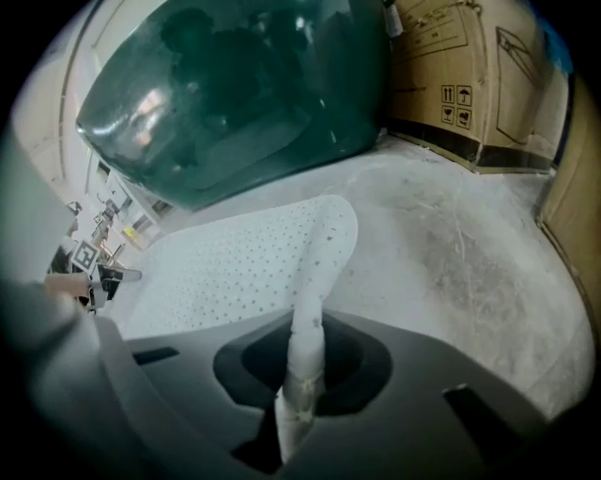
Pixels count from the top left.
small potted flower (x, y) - Can't see any small potted flower
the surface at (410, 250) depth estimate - 13 cm
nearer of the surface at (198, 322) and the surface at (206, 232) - The surface at (198, 322)
